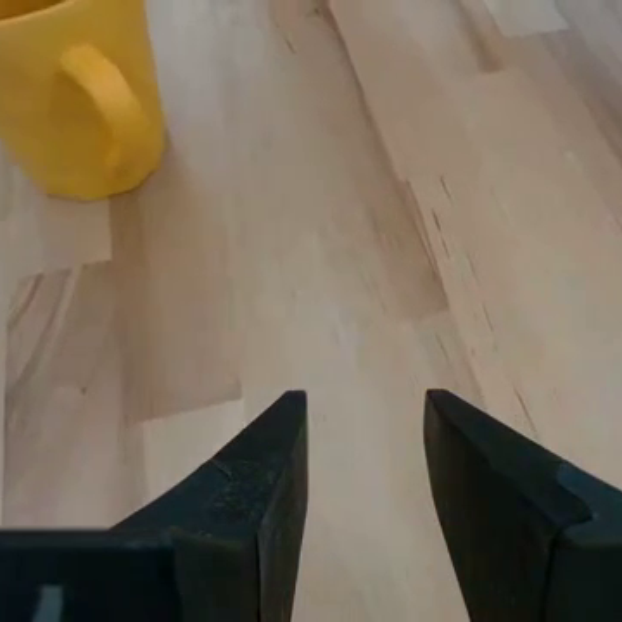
how far do my fingers have to go to hit the mug at 44,61, each way
(in cm) A rough figure will do. Spell it out.
Answer:
eleven centimetres left; seven centimetres up; twelve centimetres forward
